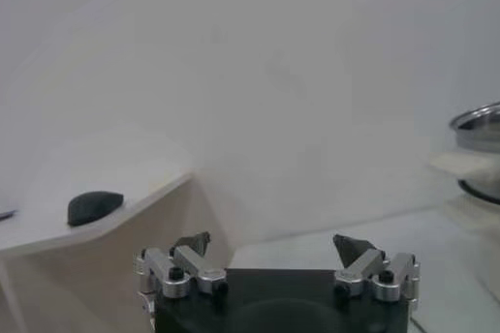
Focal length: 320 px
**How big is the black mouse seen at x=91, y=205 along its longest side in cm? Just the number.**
8.9

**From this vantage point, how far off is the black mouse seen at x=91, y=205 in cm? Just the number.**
47.8

